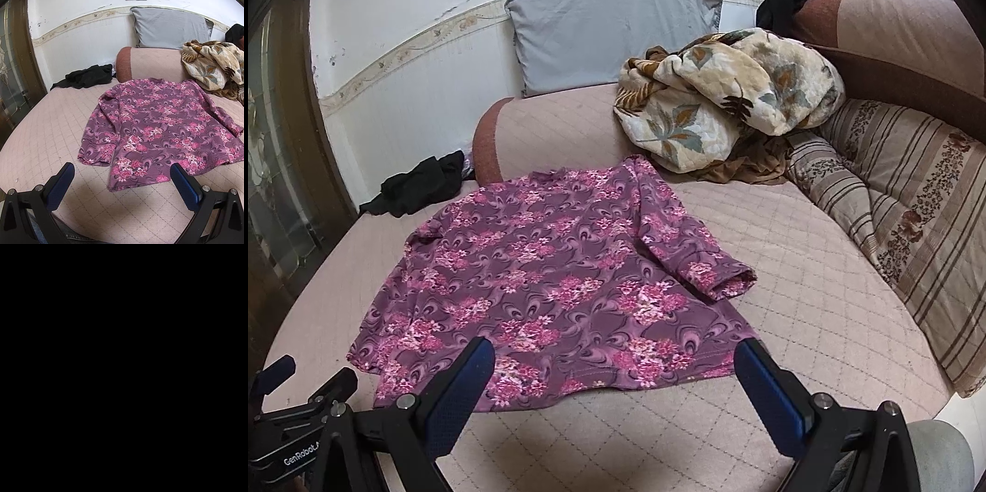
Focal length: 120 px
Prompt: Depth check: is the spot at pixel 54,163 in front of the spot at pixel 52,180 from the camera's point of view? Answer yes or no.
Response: no

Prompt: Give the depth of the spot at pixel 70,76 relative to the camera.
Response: about 63.9 centimeters

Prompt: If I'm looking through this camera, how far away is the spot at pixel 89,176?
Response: about 20.8 centimeters

